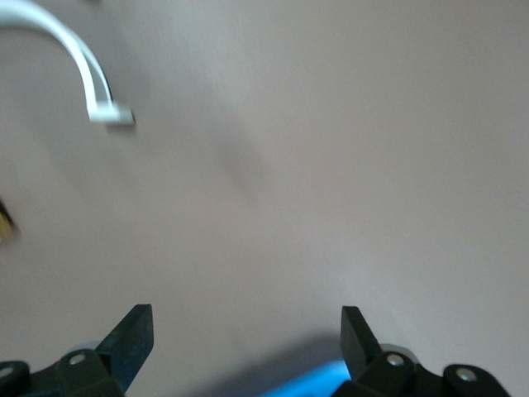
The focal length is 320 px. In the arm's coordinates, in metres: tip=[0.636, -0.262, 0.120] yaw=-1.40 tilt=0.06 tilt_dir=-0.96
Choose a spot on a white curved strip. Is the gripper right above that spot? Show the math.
White curved strip: at (103, 103)
Going straight down, the gripper lands at: (248, 262)
Offset right in the image: about -0.113 m
Offset up in the image: about 0.137 m
Image right, in the arm's axes = (cos(yaw), sin(yaw)) = (cos(-1.40), sin(-1.40)) = (0.170, -0.985)
Image up, in the arm's axes = (-sin(yaw), cos(yaw)) = (0.985, 0.170)
Move = offset right * image right + offset up * image up = -0.113 * (0.170, -0.985) + 0.137 * (0.985, 0.170) = (0.116, 0.135) m
Goal = tip + move = (0.636, -0.262) + (0.116, 0.135) = (0.752, -0.127) m
Distance to move = sqrt(0.116^2 + 0.135^2) = 0.178 m
Lined up (within 0.02 m)? 0.178 >= 0.02, so no
